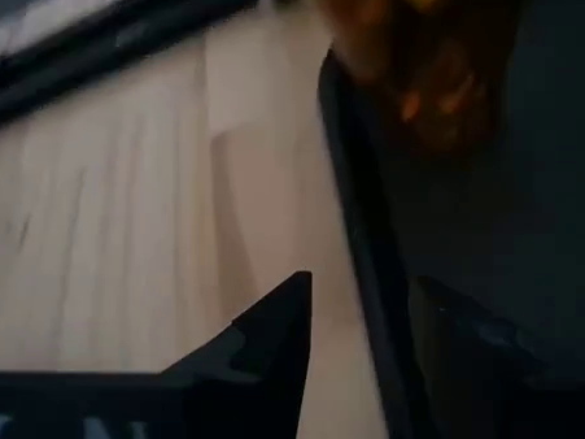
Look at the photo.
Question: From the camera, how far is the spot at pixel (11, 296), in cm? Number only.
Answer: 31.1

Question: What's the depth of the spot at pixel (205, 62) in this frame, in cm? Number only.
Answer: 33.6

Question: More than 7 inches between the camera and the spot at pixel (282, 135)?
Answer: Yes.

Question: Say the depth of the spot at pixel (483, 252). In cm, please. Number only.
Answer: 18.8

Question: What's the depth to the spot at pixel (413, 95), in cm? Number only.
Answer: 17.7

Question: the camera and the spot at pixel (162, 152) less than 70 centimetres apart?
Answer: Yes.

